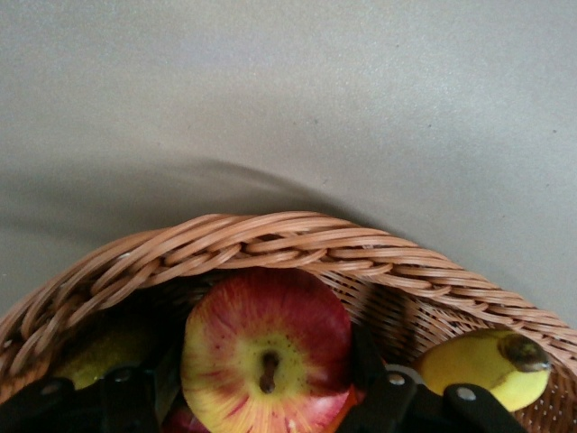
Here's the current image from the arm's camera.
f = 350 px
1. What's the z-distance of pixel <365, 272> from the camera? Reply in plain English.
The camera sees pixel <365, 272> at a depth of 0.124 m.
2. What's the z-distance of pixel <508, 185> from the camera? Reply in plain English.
The camera sees pixel <508, 185> at a depth of 0.190 m.
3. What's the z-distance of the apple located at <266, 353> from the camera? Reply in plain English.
The camera sees the apple located at <266, 353> at a depth of 0.125 m.
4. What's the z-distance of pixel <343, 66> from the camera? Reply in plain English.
The camera sees pixel <343, 66> at a depth of 0.151 m.
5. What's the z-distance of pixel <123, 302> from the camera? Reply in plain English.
The camera sees pixel <123, 302> at a depth of 0.154 m.
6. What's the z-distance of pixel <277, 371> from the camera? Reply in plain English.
The camera sees pixel <277, 371> at a depth of 0.125 m.
